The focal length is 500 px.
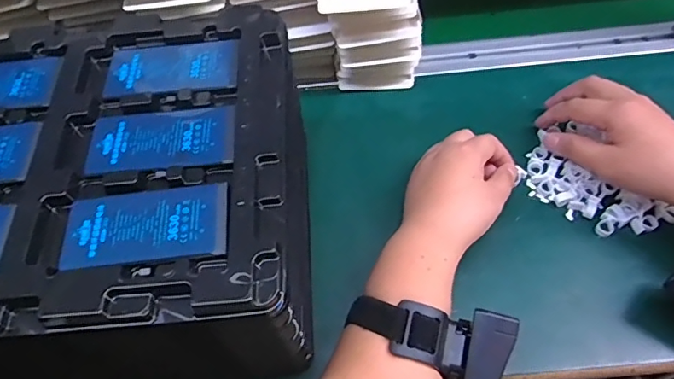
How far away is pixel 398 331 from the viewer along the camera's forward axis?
12.64 inches

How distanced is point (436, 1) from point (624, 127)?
0.634 metres

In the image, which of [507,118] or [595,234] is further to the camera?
[507,118]

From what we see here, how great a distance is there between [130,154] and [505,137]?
1.082 ft

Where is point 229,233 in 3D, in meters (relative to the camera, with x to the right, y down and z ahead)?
(-0.057, 0.023, 0.266)

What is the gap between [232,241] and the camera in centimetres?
26.3

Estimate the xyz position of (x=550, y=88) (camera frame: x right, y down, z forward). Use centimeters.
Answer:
(21.0, -9.9, 49.5)

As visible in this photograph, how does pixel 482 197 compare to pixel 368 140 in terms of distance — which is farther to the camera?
pixel 368 140

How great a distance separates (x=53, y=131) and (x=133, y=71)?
6.4cm

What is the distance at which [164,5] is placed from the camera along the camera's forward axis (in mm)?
418

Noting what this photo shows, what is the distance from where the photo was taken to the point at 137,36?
1.163 ft

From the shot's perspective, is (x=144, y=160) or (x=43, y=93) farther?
(x=43, y=93)

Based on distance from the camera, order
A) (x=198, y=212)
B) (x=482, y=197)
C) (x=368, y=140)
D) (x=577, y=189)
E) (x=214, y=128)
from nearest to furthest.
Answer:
(x=198, y=212), (x=214, y=128), (x=482, y=197), (x=577, y=189), (x=368, y=140)

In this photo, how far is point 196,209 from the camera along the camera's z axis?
0.274m

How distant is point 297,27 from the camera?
456mm

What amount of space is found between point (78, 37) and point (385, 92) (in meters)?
0.279

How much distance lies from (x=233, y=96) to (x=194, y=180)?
6.5cm

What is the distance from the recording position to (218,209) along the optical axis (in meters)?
0.273

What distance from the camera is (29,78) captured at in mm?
337

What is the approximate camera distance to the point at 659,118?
38.0 centimetres

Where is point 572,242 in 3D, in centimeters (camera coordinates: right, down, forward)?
(19.2, 4.4, 41.2)

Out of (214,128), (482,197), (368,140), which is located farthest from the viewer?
(368,140)

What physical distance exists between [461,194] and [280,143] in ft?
0.497
